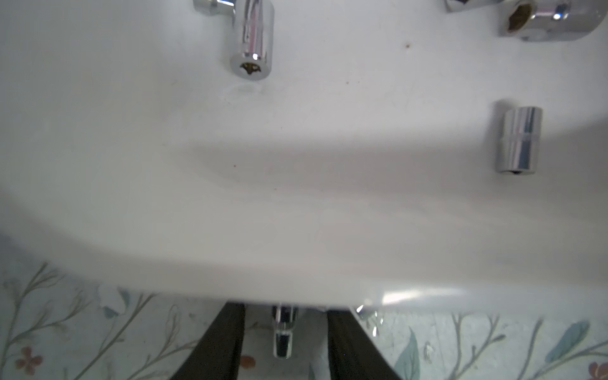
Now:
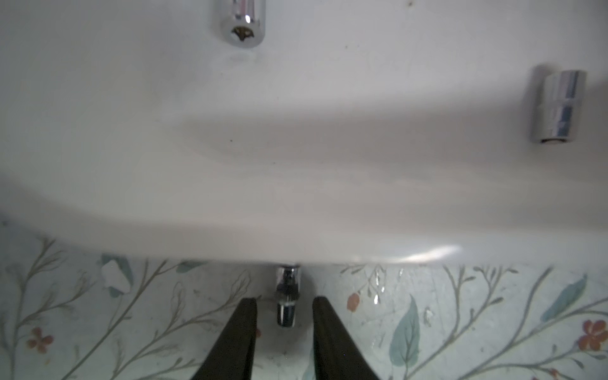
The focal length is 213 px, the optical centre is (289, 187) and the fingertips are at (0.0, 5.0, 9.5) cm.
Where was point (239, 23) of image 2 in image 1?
[247, 60]
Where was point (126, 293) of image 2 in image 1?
[121, 314]
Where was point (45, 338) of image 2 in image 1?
[34, 359]
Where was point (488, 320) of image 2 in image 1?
[491, 359]
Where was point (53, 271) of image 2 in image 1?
[50, 288]
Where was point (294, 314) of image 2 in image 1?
[290, 344]
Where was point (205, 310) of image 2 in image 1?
[200, 335]
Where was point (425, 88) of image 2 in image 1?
[422, 123]
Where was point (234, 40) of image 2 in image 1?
[242, 73]
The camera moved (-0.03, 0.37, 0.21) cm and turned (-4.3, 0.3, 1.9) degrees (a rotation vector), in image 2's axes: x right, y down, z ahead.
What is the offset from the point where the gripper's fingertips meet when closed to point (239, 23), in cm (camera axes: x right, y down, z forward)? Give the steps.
In image 1: (247, 60)
Lens distortion: small, but non-square pixels can throw off triangulation
Depth by eye ≈ 8.4 cm
Right of the camera ≈ -2.0 cm
Down from the camera ≈ -6.1 cm
Offset = (right, down, depth) − fingertips = (-2.0, -6.1, 8.4) − (0.0, 5.0, 9.5) = (-2.0, -11.1, -1.1) cm
Between the fingers? no
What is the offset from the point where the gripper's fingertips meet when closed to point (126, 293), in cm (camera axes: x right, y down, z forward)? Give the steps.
In image 1: (121, 314)
Lens distortion: small
With the camera's turn undone = (121, 314) rotated by (4.3, -0.3, -1.9) degrees = (130, 299)
Shift in y = 299 − 293 = 6 px, too small to triangulate
Depth by eye ≈ 9.8 cm
Right of the camera ≈ -7.5 cm
Down from the camera ≈ 4.6 cm
Offset = (right, down, depth) − fingertips = (-7.5, 4.6, 9.8) − (0.0, 5.0, 9.5) = (-7.5, -0.4, 0.3) cm
Between the fingers? no
